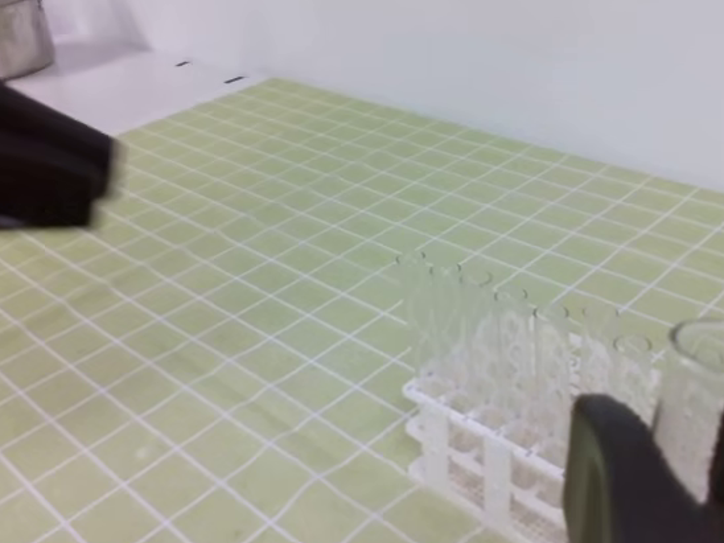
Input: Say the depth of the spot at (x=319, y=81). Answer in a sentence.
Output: The spot at (x=319, y=81) has a depth from the camera of 1.098 m.
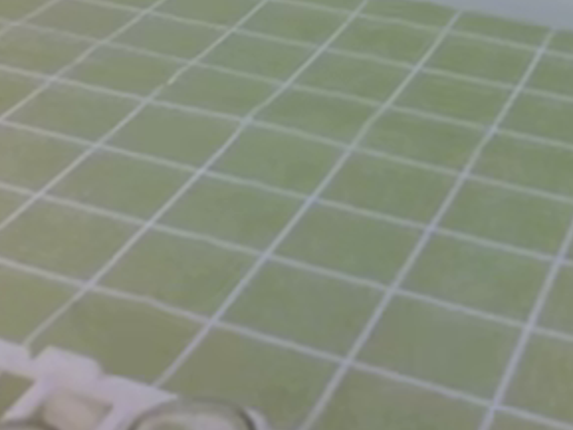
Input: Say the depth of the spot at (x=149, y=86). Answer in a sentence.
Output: The spot at (x=149, y=86) has a depth from the camera of 0.511 m.
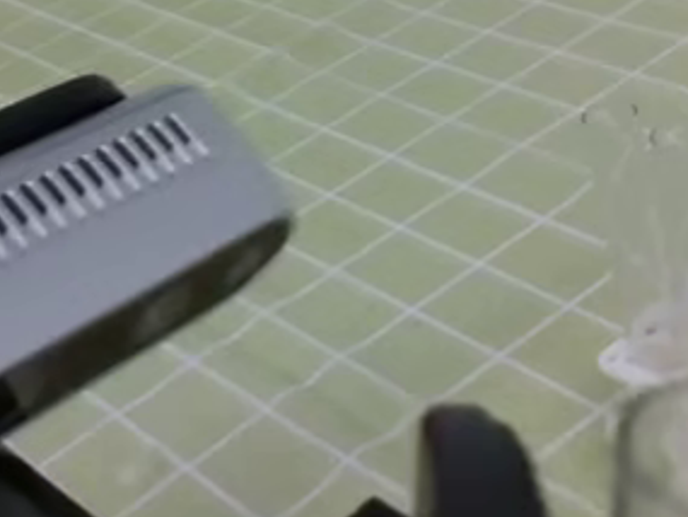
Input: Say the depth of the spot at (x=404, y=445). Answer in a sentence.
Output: The spot at (x=404, y=445) has a depth from the camera of 0.508 m.
